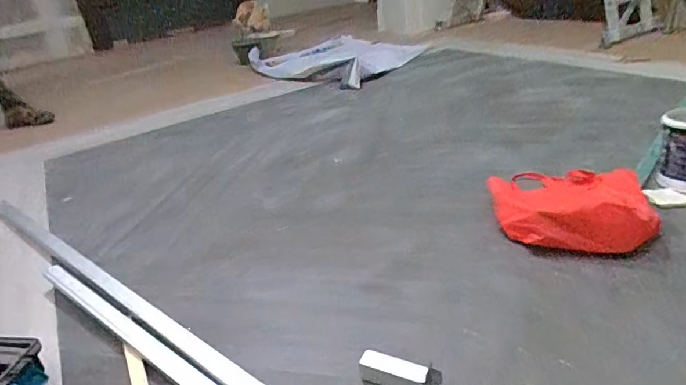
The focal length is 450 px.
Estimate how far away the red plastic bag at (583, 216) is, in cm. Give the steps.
Edges: (494, 213), (655, 210)
Physical size ≈ 43.3 cm
Size in the image = √((655 - 494)² + (213 - 210)²) = 161 px
Depth = focal length × physical size / size in the image = 450 × 43.3 / 161 = 121.0 cm
